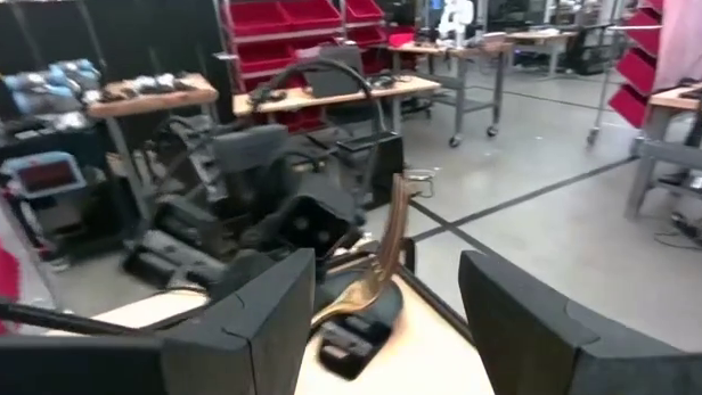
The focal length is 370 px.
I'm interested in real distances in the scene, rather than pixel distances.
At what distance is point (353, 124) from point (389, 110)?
35.3cm

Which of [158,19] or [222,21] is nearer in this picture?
[222,21]

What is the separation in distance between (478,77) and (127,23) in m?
4.50

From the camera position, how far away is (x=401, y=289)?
80.7cm

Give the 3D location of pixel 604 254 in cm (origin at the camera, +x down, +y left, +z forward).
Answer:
(33.5, -149.1, 213.6)

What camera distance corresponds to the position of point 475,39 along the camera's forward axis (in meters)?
3.85

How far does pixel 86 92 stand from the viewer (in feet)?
8.05

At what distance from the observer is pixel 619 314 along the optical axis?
5.681 ft

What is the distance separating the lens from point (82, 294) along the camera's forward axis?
211.0 cm

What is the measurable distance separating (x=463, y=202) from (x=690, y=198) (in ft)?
4.85

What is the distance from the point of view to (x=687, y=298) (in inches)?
70.54

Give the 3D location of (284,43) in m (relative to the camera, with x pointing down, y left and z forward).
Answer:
(-1.496, 0.647, 3.581)

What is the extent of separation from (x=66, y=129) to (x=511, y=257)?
8.850ft

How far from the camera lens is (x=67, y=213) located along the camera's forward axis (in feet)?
7.94

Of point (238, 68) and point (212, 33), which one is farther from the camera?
point (212, 33)

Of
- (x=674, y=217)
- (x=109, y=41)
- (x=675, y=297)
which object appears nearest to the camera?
(x=675, y=297)

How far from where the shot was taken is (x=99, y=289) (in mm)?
2143

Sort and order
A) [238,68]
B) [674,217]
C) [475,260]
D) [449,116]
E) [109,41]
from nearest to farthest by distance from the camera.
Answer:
[475,260] → [674,217] → [238,68] → [109,41] → [449,116]

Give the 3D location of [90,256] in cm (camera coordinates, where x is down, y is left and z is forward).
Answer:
(39.7, 174.2, 245.7)

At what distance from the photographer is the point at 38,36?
353.5 cm

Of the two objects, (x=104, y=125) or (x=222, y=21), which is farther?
(x=222, y=21)

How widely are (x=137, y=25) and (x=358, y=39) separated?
2.40 metres

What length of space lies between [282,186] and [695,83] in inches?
92.67
